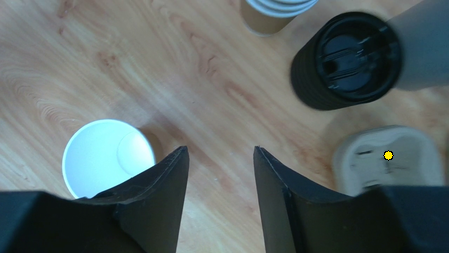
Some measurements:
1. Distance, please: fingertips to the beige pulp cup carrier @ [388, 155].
245 mm
